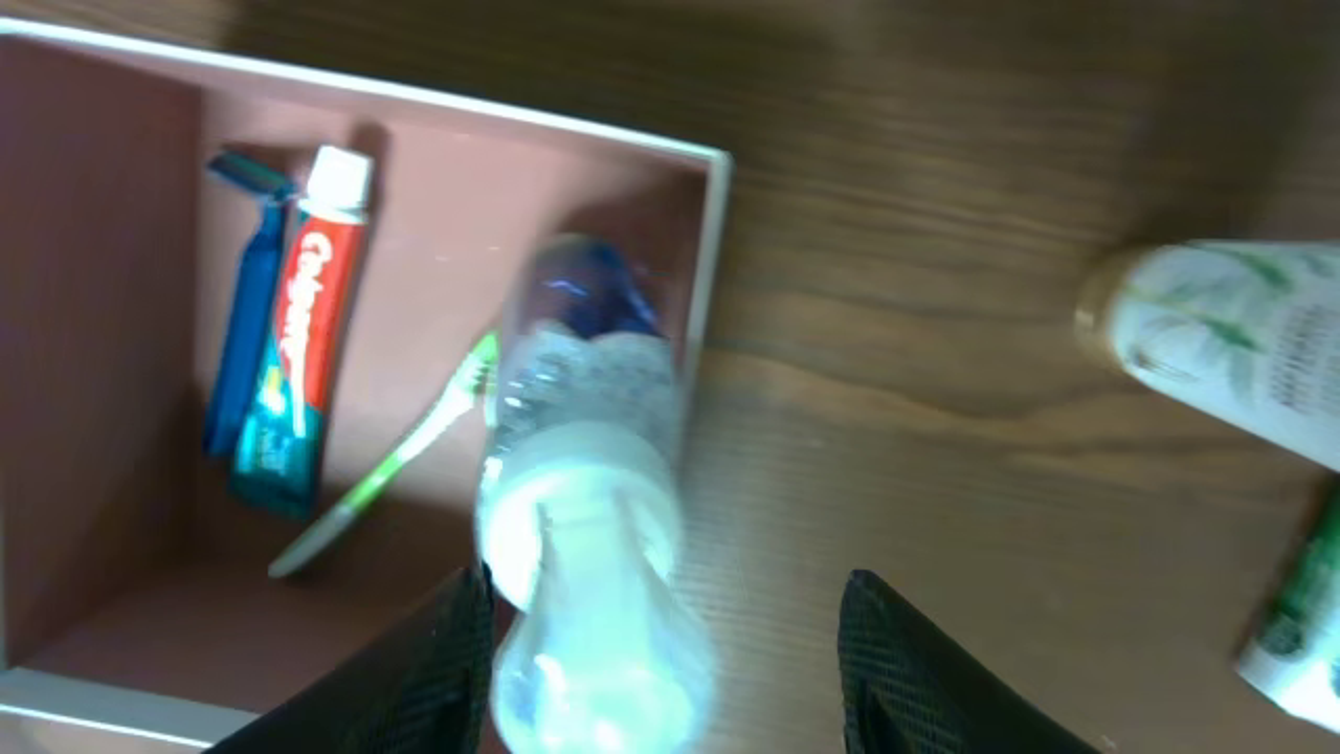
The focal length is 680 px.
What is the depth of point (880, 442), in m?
0.265
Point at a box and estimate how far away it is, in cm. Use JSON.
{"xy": [160, 641], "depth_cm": 23.2}
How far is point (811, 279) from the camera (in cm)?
25.3
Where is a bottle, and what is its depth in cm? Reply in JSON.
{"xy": [1207, 315], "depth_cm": 18.6}
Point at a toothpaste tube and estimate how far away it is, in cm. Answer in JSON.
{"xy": [277, 459], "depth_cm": 26.0}
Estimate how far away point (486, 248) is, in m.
0.252
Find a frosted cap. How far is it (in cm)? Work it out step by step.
Position in the image: (342, 168)
Opposite edges: (332, 208), (347, 151)
Size in the image = √((347 − 332)² + (208 − 151)²) = 59 px
Actual size ≈ 2.0 cm
Depth = focal length × actual size ÷ size in the image = 680 × 2.0 ÷ 59 = 23.1 cm
